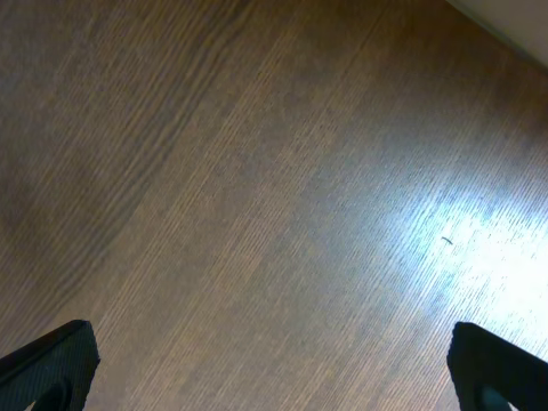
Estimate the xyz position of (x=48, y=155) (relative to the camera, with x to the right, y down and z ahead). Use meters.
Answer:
(-0.164, -0.036, 0.264)

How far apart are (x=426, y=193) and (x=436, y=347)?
0.412ft

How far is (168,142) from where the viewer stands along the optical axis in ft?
0.892

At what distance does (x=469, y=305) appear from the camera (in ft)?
0.991

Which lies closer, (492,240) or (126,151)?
(126,151)

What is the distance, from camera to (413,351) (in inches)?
11.79

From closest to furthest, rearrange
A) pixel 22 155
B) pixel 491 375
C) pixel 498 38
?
pixel 491 375, pixel 22 155, pixel 498 38

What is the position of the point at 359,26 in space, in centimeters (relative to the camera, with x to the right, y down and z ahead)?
(6.5, -13.6, 28.1)

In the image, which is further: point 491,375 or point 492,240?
point 492,240

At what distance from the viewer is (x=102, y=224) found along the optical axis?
270 millimetres

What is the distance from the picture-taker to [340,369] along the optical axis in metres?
0.294

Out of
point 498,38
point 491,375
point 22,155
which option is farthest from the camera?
point 498,38

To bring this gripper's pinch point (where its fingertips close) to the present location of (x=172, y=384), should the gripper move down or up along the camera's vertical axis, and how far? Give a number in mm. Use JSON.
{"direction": "down", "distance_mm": 102}

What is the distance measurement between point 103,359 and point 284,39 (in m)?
0.276

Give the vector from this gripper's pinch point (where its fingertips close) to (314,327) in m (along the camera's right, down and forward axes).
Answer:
(0.033, 0.061, 0.195)

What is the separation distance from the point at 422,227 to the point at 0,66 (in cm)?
33.6

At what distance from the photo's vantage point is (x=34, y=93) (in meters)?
0.261

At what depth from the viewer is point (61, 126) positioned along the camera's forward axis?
0.264m

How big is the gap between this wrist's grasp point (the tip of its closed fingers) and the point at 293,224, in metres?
0.191

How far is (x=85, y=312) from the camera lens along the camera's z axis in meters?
0.272

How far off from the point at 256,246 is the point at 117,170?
0.117 metres

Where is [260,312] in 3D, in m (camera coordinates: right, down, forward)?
(-0.010, 0.082, 0.286)

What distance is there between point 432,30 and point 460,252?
0.177 m

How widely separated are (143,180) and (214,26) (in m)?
0.125

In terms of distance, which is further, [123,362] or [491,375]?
[123,362]

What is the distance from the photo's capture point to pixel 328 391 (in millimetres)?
294

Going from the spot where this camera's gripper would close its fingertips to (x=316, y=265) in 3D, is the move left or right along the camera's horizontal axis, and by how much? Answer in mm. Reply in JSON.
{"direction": "right", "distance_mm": 35}
